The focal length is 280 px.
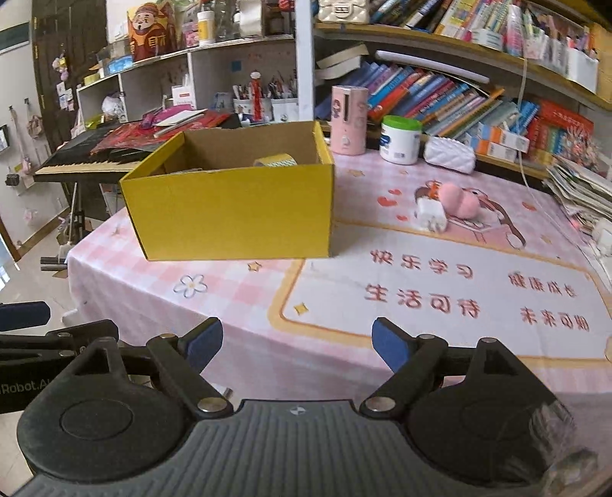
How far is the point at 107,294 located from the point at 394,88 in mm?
793

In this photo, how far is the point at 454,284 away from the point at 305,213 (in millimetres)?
194

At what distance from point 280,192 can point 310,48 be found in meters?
0.529

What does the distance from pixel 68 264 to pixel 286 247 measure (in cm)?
38.3

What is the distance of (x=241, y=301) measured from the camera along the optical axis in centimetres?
29.1

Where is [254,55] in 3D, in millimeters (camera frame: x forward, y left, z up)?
(880, 152, 747)

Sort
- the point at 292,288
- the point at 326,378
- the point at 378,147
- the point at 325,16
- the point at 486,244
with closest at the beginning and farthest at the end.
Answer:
the point at 326,378 → the point at 292,288 → the point at 486,244 → the point at 325,16 → the point at 378,147

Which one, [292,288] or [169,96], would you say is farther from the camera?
[169,96]

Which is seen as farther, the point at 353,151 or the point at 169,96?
the point at 169,96

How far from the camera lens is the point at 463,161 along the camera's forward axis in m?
0.544

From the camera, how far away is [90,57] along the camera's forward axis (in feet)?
3.425

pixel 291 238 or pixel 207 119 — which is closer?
pixel 291 238

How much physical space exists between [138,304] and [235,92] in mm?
831

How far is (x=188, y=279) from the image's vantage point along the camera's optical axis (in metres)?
0.317

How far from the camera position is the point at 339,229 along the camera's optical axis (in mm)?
389

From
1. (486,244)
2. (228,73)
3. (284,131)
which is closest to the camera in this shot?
(486,244)

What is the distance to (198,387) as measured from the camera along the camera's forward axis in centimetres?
6.2

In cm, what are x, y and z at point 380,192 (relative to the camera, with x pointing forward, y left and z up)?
(48.4, -15.2, 10.9)

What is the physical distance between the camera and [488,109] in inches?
22.12

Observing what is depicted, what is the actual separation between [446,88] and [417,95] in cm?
8.8

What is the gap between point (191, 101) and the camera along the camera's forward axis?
33.15 inches

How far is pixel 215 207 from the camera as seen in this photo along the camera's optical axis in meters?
0.295

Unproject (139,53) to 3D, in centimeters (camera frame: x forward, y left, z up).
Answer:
(71.1, 55.1, 70.8)
